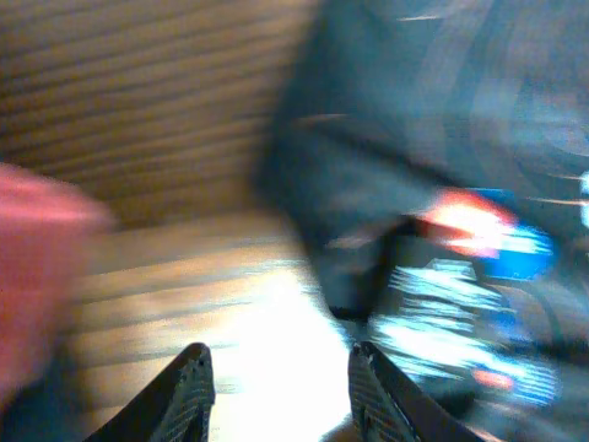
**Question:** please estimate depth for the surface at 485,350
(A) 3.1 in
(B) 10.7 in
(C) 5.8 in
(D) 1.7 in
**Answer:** (C) 5.8 in

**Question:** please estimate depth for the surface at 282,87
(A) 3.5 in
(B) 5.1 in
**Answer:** (B) 5.1 in

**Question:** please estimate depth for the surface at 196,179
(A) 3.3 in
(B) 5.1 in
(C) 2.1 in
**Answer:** (B) 5.1 in

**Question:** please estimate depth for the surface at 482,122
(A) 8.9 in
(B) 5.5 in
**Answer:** (B) 5.5 in

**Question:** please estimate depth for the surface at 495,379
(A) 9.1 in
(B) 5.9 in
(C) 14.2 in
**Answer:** (B) 5.9 in

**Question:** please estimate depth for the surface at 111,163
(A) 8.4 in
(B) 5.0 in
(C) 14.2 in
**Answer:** (B) 5.0 in

